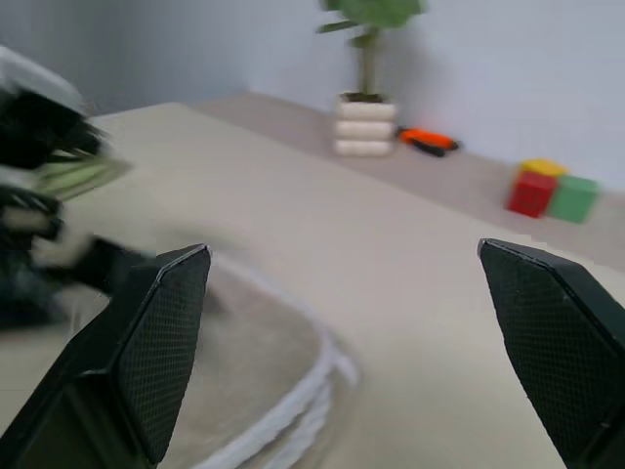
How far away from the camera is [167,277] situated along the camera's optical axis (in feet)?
0.243

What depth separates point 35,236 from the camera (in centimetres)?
18.6

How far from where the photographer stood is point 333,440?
0.699 feet

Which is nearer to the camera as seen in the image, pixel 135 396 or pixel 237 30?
pixel 135 396

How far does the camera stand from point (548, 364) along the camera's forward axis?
0.073 m

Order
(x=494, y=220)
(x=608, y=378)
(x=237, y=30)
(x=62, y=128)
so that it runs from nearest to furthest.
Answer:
(x=608, y=378)
(x=62, y=128)
(x=494, y=220)
(x=237, y=30)

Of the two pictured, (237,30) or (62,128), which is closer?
(62,128)

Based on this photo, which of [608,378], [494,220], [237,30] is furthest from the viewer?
[237,30]

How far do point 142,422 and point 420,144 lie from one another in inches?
24.75

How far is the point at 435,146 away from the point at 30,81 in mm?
558

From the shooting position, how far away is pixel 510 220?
429mm

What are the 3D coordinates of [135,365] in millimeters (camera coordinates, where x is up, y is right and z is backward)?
(-21, -28, -62)

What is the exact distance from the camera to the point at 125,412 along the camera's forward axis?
0.196 ft

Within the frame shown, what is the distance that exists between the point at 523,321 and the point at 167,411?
0.074 metres

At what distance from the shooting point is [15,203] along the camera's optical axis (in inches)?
6.66

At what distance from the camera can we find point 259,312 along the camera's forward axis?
29.3 cm

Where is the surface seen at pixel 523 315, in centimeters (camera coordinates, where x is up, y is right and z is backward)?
(-1.7, 4.6, -8.1)

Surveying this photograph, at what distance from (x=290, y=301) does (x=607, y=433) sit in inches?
9.84

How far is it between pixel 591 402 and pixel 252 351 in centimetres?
22.2

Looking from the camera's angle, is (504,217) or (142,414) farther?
(504,217)

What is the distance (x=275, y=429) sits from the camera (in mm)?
217

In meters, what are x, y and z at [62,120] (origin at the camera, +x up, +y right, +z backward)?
(0.056, -0.121, -0.190)

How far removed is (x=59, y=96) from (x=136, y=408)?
7.10 inches
